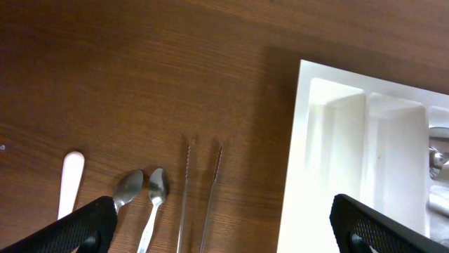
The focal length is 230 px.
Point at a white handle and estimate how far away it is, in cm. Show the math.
Pixel: (74, 160)
Endpoints: (61, 184), (78, 187)
Size in pixels = sqrt((78 - 61)^2 + (187 - 184)^2) = 17 px
Real size ≈ 1.9 cm
Distance from the camera = focal length * real size / size in pixels = 230 * 1.9 / 17 = 25.7 cm
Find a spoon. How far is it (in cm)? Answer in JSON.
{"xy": [158, 187], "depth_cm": 27.5}
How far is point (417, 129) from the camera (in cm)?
29.0
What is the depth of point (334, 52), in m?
0.35
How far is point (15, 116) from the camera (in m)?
0.28
